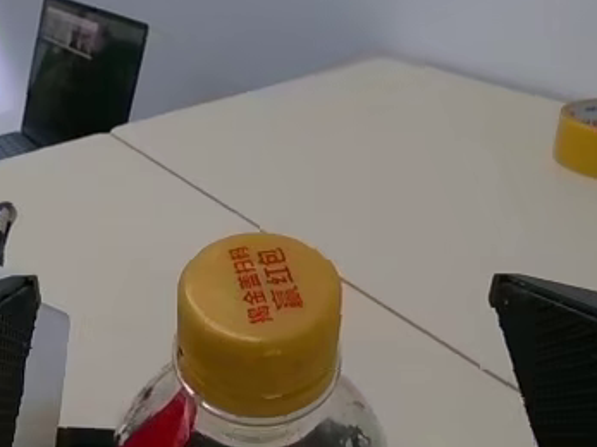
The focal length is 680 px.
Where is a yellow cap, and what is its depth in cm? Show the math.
Pixel: (260, 296)
Opposite edges: (258, 234), (258, 416)
Span in pixels = 416 − 234 = 182 px
True span ≈ 3.2 cm
Depth = focal length × true span ÷ span in pixels = 680 × 3.2 ÷ 182 = 12.0 cm
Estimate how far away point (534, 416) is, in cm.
9.3
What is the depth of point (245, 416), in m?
0.12
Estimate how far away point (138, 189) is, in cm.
54.3
